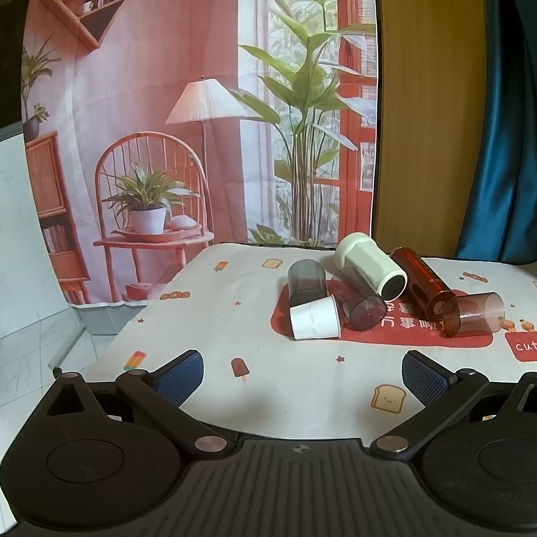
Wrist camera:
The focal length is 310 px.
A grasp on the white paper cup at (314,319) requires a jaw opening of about 66 mm.
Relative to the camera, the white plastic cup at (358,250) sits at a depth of 556 mm.
